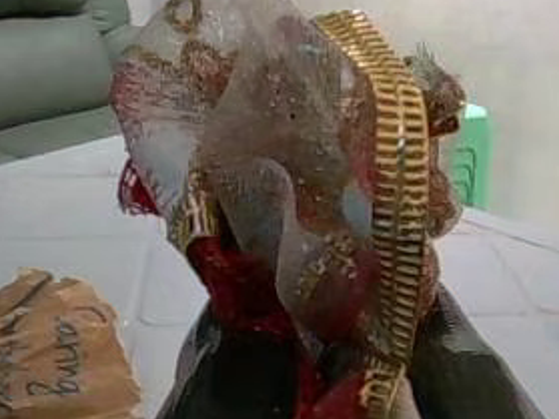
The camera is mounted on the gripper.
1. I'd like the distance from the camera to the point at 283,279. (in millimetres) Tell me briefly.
70 mm from the camera.
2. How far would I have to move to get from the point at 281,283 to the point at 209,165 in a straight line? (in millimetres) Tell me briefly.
Looks like 16 mm.
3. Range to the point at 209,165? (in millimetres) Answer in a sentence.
It's 80 mm away.
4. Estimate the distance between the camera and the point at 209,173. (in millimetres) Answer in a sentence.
That's 80 mm.
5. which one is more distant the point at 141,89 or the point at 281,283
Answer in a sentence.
I think the point at 141,89.
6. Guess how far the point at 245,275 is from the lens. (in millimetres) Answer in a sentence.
I'd say 75 mm.
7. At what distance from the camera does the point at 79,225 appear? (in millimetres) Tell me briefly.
Estimated at 499 mm.
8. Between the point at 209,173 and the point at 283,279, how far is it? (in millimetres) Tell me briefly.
About 16 mm, straight-line.
